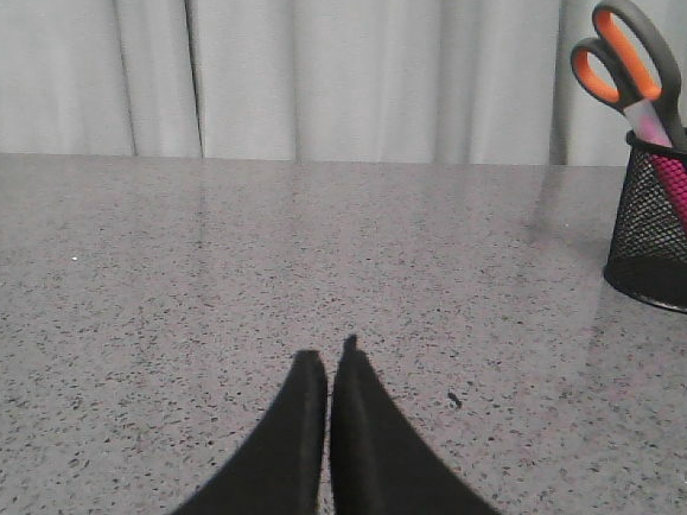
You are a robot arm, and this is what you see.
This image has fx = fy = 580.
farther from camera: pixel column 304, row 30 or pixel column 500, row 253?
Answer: pixel column 304, row 30
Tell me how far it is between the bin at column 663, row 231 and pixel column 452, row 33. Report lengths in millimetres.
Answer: 356
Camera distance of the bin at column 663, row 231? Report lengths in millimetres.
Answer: 371
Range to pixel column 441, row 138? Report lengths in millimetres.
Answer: 672
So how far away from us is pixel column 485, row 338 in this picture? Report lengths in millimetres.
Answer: 323
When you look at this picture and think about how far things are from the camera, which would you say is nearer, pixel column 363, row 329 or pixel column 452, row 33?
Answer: pixel column 363, row 329
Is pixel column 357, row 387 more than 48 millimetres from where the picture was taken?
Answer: yes
